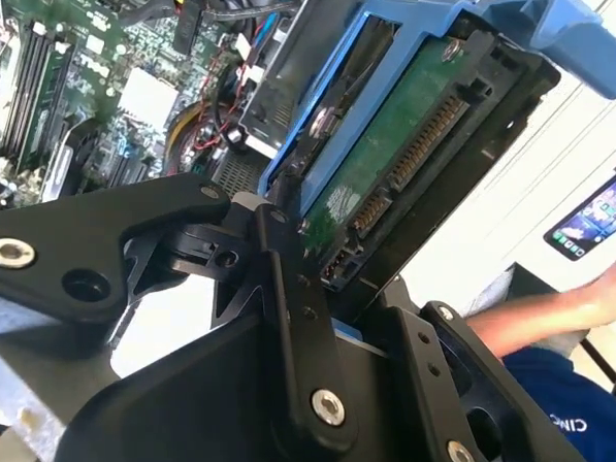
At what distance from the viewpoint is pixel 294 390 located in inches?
2.60

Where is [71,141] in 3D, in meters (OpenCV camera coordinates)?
(-0.208, -0.079, 0.353)

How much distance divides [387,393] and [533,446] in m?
0.032

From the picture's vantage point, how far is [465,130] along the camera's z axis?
96mm

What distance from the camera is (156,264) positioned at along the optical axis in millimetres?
102

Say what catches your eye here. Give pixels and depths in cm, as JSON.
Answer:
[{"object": "disk", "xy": [400, 150], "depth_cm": 10.3}]

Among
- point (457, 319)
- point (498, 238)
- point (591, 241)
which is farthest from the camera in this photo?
point (591, 241)

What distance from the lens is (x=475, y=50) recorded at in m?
0.091

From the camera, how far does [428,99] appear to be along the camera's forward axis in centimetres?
10.0

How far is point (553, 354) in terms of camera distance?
3.198ft

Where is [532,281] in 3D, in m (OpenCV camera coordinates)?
(0.413, 0.092, 0.756)

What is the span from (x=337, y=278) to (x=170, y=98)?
34.4 centimetres

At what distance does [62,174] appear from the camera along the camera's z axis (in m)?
0.364

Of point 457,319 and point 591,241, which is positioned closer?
point 457,319

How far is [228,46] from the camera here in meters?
0.375

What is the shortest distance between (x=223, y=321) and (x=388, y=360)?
0.137ft

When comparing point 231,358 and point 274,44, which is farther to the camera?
point 274,44

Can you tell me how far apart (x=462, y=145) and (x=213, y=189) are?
0.211ft
